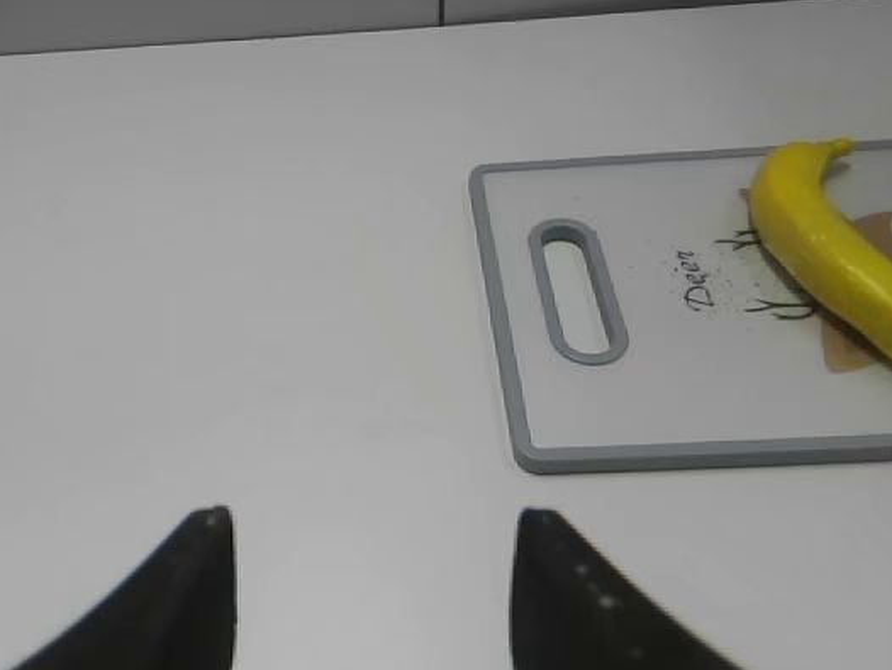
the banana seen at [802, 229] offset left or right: 0.225 meters to the right.
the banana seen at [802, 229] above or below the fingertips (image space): Above.
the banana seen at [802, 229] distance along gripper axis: 0.327 meters.
